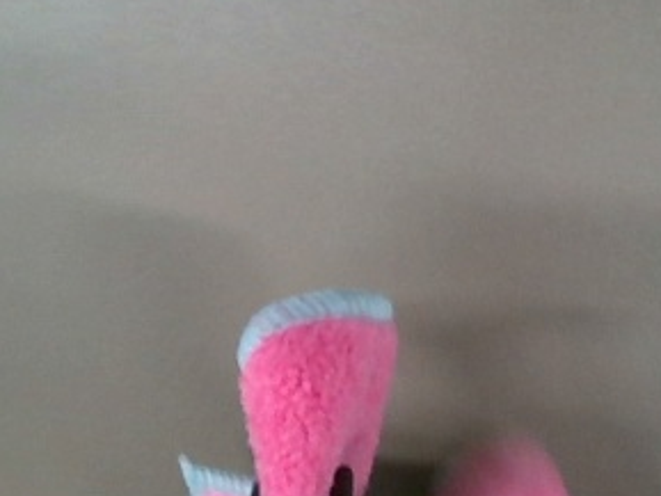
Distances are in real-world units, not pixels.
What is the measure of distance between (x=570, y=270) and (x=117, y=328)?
0.142m

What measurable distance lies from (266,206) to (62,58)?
0.254 ft

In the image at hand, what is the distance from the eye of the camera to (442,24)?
0.255 meters

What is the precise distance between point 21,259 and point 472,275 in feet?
0.466

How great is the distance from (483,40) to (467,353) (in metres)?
0.094

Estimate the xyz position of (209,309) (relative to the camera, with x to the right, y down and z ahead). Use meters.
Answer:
(-0.038, 0.019, 0.280)

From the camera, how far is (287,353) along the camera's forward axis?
0.158m

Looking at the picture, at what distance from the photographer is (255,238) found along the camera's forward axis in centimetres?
27.4

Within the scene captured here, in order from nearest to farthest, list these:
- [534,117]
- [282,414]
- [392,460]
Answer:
[282,414], [534,117], [392,460]

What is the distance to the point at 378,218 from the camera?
0.268 m

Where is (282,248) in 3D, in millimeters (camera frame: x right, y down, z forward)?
(-15, 0, 273)

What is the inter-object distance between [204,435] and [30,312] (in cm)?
6.8

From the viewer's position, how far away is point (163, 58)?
267mm

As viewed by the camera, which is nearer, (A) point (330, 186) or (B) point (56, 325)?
(A) point (330, 186)

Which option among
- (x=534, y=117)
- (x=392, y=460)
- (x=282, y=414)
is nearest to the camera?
(x=282, y=414)

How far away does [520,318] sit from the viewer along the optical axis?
0.267 metres

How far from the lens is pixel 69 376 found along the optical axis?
0.953 feet

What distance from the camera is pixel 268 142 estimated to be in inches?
10.54

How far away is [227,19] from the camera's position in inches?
10.34

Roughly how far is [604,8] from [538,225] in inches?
2.59

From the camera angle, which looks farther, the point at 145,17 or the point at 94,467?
the point at 94,467

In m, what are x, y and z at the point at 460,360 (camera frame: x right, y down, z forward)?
(0.040, 0.034, 0.272)

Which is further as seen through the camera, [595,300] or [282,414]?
[595,300]
